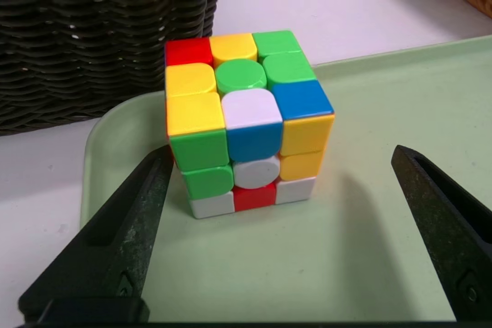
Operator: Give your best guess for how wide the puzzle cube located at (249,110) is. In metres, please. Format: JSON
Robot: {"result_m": 0.056}
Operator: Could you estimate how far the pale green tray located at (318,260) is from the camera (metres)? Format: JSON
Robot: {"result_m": 0.127}
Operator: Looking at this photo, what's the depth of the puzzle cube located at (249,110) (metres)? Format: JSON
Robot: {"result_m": 0.101}
